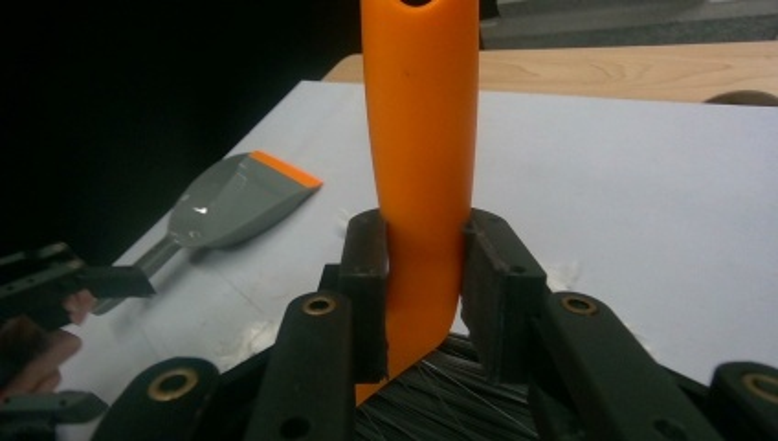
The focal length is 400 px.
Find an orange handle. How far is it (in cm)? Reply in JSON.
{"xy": [419, 39], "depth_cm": 7.7}
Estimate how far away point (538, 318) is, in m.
0.075
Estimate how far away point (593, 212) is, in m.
0.264
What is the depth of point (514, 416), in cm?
20.8
